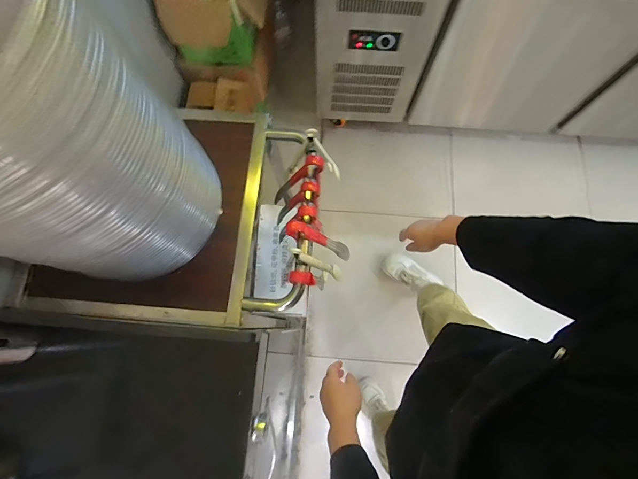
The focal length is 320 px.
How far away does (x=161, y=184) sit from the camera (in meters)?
0.524

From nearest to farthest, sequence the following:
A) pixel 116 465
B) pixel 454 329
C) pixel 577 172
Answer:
pixel 454 329
pixel 116 465
pixel 577 172

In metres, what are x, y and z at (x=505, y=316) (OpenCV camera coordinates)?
(0.635, 0.261, 1.097)

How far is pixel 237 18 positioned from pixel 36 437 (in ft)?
3.997

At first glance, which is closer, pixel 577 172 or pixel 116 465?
pixel 116 465

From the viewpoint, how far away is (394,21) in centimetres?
92.2

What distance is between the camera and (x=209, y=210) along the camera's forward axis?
0.600 m

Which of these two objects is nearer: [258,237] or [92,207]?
[92,207]

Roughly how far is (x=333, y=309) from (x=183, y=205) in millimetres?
855

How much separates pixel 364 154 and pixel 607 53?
36.70 inches

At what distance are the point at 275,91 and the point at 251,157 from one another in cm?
112.6

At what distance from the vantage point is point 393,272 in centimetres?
126.9

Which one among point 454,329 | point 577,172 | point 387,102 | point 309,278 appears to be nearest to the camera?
point 309,278

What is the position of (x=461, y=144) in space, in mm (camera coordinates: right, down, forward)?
(632, -421, 1433)

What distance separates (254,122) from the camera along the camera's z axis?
0.658m

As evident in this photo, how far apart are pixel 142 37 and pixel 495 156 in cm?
143.0

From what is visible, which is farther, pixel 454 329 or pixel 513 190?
pixel 513 190

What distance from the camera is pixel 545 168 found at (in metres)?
1.427

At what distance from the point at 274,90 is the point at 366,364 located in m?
1.335

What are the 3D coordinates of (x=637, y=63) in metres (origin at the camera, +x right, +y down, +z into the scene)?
(1.137, -0.629, 1.153)

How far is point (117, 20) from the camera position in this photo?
39.25 inches

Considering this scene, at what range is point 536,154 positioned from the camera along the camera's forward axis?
1.417 meters

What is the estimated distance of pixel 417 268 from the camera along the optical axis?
124.3 centimetres
